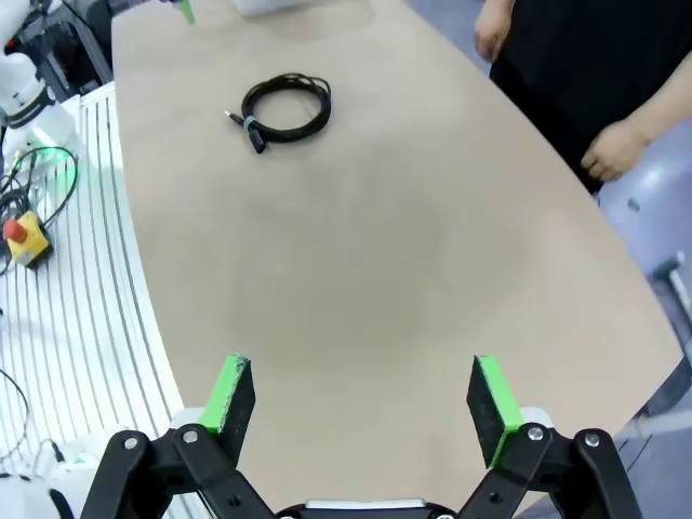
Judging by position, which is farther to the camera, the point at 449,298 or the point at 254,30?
the point at 254,30

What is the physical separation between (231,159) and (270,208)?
10.1cm

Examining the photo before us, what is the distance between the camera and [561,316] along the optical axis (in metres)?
0.420

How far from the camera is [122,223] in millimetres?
629

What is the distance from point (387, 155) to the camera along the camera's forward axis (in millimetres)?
505

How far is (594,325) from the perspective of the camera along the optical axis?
0.416 m

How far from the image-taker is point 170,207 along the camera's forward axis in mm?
468

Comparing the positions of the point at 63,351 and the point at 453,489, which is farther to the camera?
the point at 63,351

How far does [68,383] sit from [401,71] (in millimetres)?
757

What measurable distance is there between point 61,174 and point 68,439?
1.845 ft

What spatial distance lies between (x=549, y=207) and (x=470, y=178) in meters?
0.120

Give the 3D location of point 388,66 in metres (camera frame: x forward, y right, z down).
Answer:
(0.584, 0.068, -0.335)

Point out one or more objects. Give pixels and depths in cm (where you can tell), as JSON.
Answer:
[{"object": "yellow stop button", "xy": [24, 239], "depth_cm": 53.9}, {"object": "cable", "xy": [283, 106]}]

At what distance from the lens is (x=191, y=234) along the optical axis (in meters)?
0.452

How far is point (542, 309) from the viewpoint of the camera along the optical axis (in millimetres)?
423

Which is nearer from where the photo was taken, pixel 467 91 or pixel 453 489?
pixel 453 489

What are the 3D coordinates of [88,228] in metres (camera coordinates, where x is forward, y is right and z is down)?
(0.624, -0.496, -0.076)

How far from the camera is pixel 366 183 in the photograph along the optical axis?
48.6 cm
